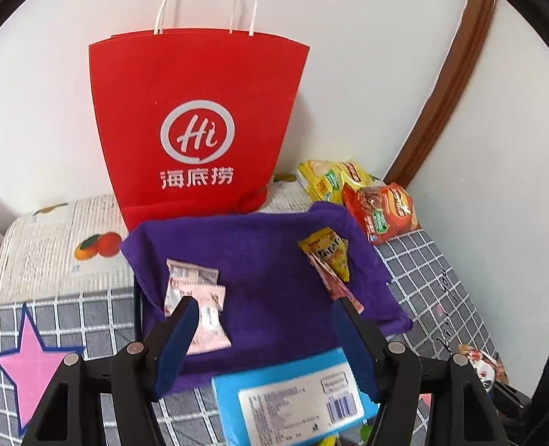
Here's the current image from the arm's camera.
What is the depth value of the point at (437, 207)?
A) 34.0 centimetres B) 94.1 centimetres C) 56.6 centimetres
=> C
Who's farther from the camera here, the point at (230, 255) or the point at (246, 76)?
A) the point at (230, 255) B) the point at (246, 76)
=> A
need distance the point at (403, 211) to the point at (437, 207)
A) 25.1 centimetres B) 43.1 centimetres
=> A
Could you estimate how far the point at (416, 318) is from the camera?
A) 31.6 centimetres B) 17.2 centimetres
=> A
How far is the point at (403, 211) from me, looking through this camera?
A) 121.1 centimetres B) 42.9 centimetres C) 72.1 centimetres
=> B
